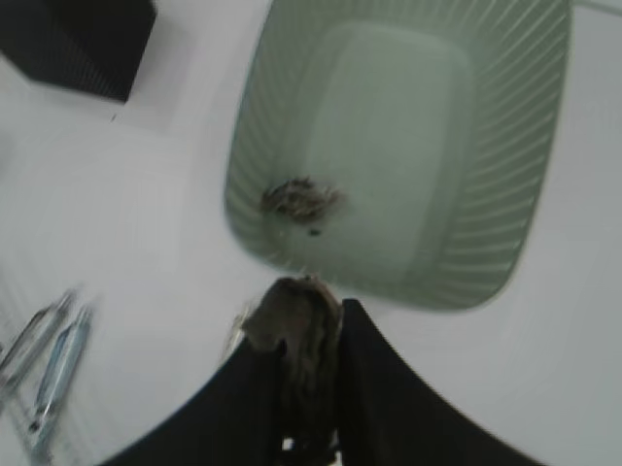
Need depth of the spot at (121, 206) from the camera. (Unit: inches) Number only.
12.4
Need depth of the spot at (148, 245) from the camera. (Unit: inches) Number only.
12.2
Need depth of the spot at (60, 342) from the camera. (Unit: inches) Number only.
11.4
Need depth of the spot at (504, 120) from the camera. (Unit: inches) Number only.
11.6
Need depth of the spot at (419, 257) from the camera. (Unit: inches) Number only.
12.3
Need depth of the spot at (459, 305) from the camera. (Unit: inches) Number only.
9.1
